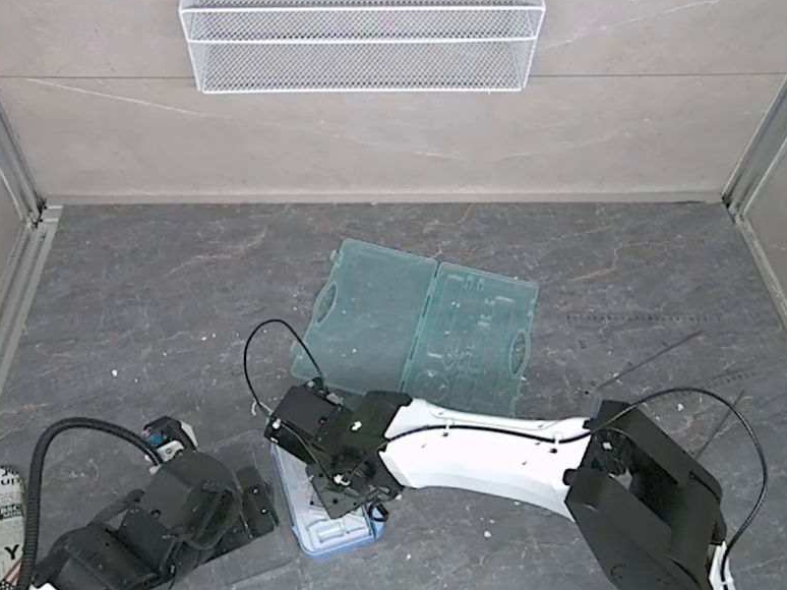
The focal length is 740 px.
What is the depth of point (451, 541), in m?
0.878
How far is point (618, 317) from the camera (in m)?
1.085
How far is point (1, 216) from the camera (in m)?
1.203
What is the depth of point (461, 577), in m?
0.853
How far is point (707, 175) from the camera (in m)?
1.248
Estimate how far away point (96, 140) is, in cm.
117.6
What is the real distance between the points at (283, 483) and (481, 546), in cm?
24.8
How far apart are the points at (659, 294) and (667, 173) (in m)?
0.246
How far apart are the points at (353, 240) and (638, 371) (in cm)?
45.9
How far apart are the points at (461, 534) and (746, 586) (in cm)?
32.7
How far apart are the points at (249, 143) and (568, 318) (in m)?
0.560
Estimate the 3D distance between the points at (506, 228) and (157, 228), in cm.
56.7
